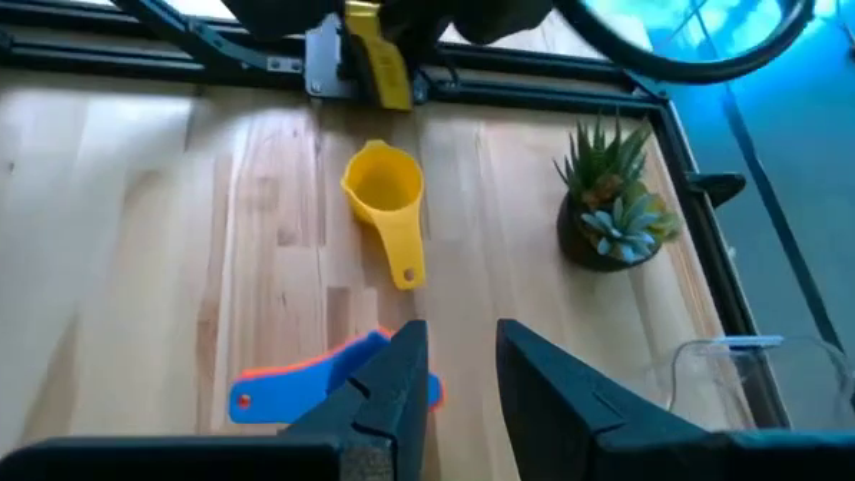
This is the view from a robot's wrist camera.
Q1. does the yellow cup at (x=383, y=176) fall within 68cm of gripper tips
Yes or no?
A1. Yes.

